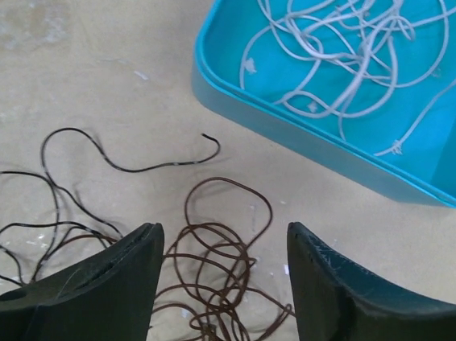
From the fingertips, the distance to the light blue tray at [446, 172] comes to 173mm.
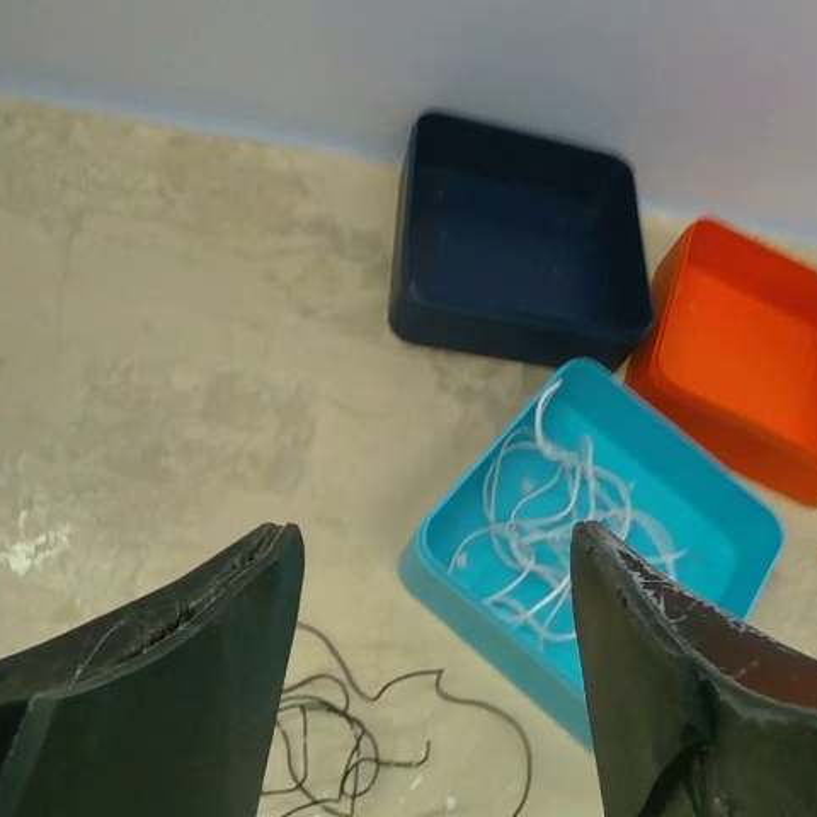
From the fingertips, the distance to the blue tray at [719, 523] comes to 417mm.
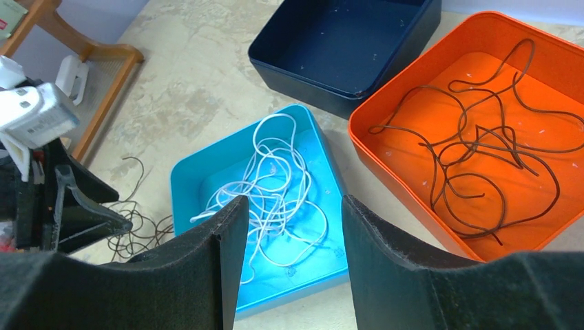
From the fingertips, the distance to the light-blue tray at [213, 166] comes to 260mm.
